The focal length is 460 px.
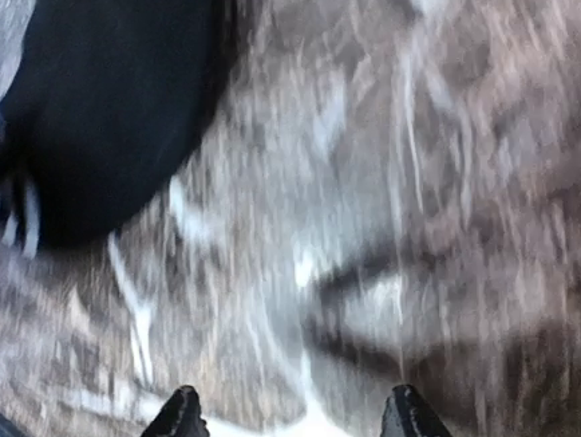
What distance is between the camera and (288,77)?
0.09 metres

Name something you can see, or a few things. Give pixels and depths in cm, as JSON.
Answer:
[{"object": "black sock", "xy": [118, 59], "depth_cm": 10.6}]

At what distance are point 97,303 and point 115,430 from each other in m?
0.07

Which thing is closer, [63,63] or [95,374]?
[63,63]

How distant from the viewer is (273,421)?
123 millimetres

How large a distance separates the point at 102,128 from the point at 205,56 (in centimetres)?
3.8

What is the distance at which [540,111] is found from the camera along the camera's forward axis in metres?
0.07

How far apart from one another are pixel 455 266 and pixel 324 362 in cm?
4.2

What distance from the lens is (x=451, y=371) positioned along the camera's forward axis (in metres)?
0.09

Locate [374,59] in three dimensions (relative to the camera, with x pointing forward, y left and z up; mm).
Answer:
(83, -16, 30)

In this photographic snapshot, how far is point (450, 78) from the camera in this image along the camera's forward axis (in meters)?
0.08

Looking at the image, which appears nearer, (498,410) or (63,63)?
(498,410)

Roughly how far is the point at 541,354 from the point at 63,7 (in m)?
0.15

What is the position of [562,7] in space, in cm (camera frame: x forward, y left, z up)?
(6.3, -4.6, 3.6)

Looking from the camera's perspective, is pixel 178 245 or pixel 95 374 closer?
pixel 178 245

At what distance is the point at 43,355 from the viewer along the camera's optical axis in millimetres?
193

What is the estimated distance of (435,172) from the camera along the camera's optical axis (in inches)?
3.26

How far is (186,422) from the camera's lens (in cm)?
7.8
